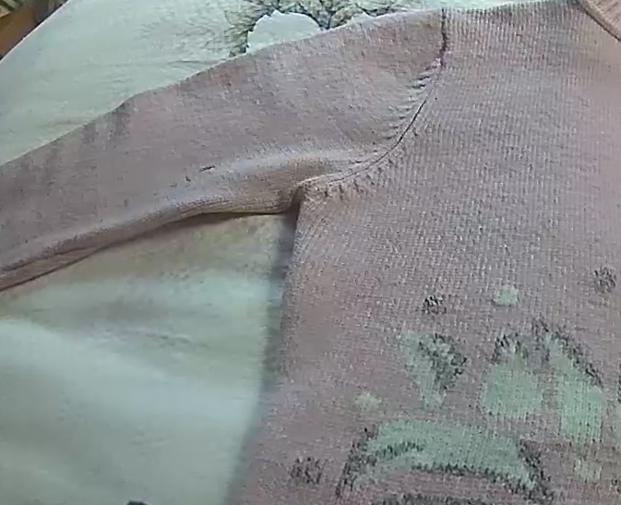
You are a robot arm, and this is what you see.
What is the distance between the camera and the surface at (x=605, y=94)? Tell me briefly.

32.0 centimetres, roughly.

i need the depth for the surface at (x=492, y=123)
Tell me briefly.

About 32.1 centimetres from the camera.

which one is more distant the surface at (x=374, y=169) or the surface at (x=500, y=480)
Answer in a sentence.

The surface at (x=374, y=169) sits farther back.

